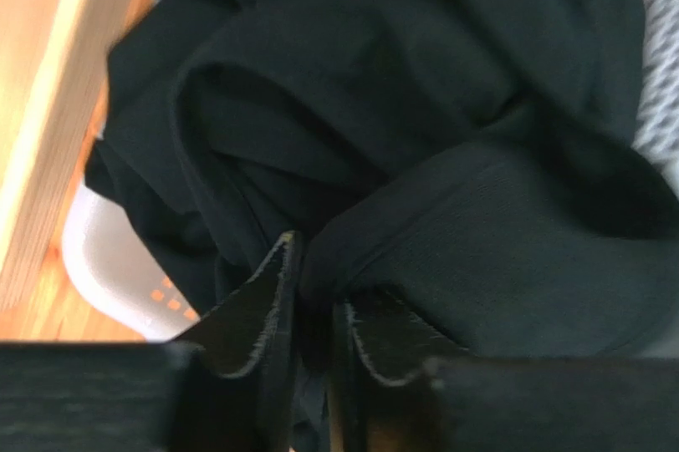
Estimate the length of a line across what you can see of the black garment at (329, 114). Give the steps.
Real size ≈ 22.2 cm
Endpoints: (109, 114), (635, 114)
Size in pixels = 635 - 109 = 526 px
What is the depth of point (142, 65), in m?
0.237
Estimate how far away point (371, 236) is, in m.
0.108
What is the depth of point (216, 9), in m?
0.221
